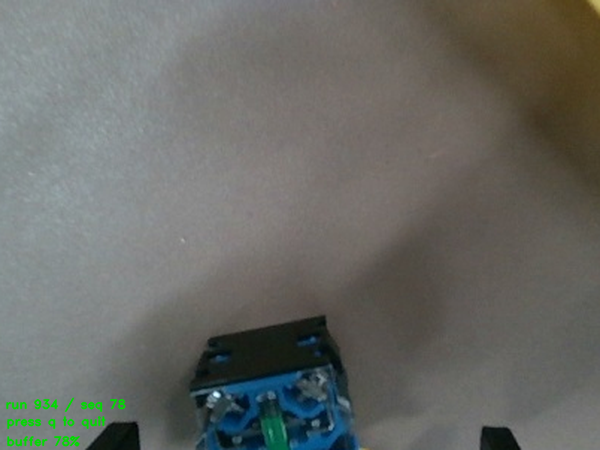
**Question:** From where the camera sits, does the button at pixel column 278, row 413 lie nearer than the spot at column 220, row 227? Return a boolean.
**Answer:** true

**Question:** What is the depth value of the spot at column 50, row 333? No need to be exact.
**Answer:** 15 cm

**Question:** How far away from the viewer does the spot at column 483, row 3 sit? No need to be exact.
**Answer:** 13 cm

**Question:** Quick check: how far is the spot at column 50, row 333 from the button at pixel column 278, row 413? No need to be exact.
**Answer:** 7 cm

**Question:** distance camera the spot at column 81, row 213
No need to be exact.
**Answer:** 15 cm

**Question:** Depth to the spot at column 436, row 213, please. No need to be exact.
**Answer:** 15 cm

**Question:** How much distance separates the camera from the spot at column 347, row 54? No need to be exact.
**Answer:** 14 cm

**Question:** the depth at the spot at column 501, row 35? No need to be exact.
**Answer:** 13 cm

